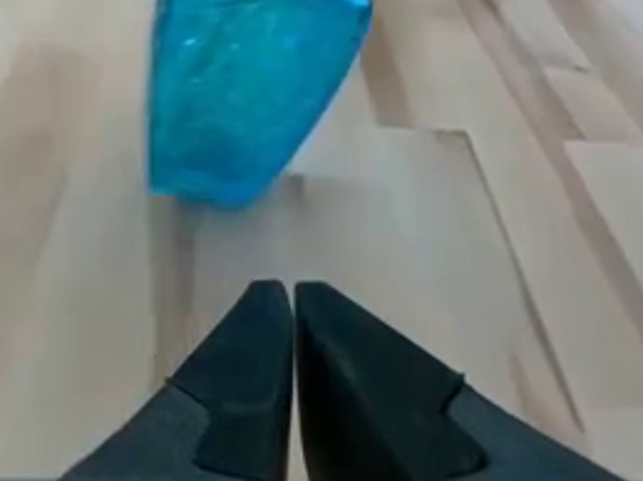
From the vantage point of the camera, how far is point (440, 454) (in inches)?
2.55

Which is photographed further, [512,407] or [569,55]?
[569,55]

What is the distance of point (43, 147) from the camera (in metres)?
0.32

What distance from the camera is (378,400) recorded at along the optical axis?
7.4 cm

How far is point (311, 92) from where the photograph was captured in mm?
270

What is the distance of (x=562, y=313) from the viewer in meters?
0.29

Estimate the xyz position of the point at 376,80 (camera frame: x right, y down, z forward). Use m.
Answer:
(0.026, -0.081, 0.407)

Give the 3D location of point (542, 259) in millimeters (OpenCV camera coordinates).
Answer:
(81, 6, 316)

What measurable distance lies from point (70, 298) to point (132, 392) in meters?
0.04

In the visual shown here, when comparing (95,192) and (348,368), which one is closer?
(348,368)

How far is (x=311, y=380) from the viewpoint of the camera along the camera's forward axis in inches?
3.64

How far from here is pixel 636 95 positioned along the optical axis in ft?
1.42

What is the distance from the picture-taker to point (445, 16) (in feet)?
1.57

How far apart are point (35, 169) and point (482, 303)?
0.18 metres

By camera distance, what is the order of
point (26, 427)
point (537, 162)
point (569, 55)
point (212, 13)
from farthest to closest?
point (569, 55)
point (537, 162)
point (212, 13)
point (26, 427)

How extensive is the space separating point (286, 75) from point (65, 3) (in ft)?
0.74

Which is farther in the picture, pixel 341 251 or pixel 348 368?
pixel 341 251

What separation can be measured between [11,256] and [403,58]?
0.789 ft

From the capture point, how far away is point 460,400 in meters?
0.07

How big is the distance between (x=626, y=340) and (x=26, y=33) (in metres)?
0.31

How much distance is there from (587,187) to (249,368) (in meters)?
0.31

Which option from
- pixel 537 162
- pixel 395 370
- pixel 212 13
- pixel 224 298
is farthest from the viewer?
pixel 537 162

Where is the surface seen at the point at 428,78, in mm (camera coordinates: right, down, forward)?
(53, -84, 417)
